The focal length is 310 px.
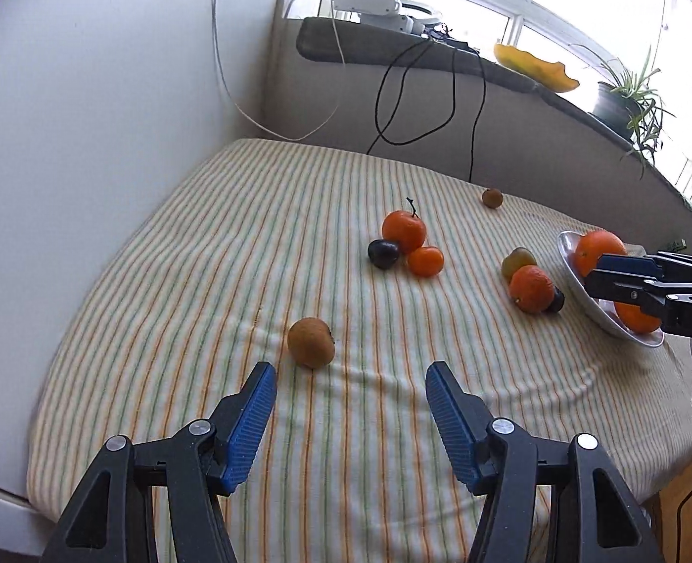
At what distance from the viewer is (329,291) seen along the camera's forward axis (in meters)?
0.200

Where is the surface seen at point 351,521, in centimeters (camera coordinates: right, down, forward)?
(0.2, 10.5, 10.3)

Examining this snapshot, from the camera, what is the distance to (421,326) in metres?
0.193

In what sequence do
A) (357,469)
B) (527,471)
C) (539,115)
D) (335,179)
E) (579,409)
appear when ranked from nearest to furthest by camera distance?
(527,471), (357,469), (579,409), (335,179), (539,115)

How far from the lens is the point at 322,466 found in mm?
120

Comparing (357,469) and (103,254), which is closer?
(357,469)

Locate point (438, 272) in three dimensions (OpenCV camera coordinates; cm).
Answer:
(7.2, -0.7, 23.0)

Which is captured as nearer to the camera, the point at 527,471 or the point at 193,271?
the point at 527,471

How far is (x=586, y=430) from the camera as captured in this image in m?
0.142

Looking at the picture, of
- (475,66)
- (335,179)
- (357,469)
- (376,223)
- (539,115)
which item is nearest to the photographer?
(357,469)

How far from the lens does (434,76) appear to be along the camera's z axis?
0.403 m

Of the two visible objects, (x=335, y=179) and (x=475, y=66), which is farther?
(x=475, y=66)

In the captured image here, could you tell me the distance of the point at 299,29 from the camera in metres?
0.370

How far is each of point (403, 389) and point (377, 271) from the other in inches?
3.83

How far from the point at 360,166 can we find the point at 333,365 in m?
0.271

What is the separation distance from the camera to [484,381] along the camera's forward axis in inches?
6.53

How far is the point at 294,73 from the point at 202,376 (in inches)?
19.32

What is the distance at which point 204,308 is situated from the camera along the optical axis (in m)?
0.174

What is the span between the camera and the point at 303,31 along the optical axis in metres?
0.369

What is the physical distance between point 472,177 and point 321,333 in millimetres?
506

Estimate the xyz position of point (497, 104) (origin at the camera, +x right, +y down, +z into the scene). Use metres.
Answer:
(0.263, -0.313, 0.420)

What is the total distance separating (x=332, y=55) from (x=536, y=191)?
47.3 centimetres

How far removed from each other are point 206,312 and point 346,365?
0.091m
